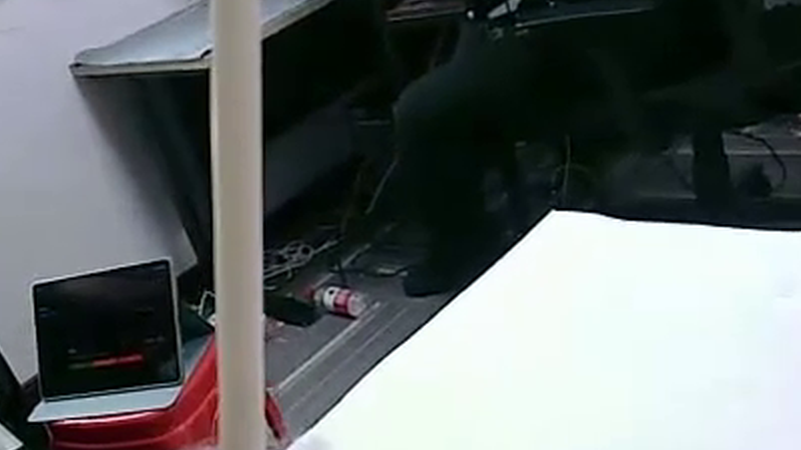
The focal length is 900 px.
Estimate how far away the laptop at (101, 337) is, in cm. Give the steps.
Physical size ≈ 21.2 cm
Endpoints: (94, 274), (110, 413)
Apparent size = sqrt((110 - 94)^2 + (413 - 274)^2) = 140 px
Distance = focal length * physical size / apparent size = 900 * 21.2 / 140 = 136.3 cm
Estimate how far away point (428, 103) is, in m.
1.878
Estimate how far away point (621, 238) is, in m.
0.689
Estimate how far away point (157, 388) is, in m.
1.327
